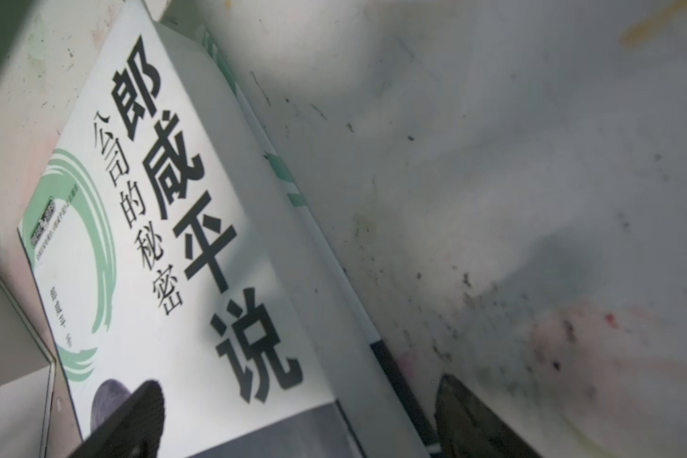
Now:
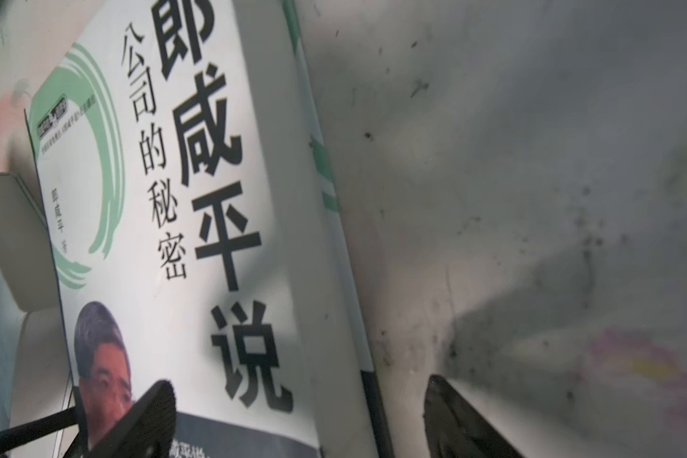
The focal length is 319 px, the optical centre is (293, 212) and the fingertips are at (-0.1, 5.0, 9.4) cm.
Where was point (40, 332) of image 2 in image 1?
[13, 405]
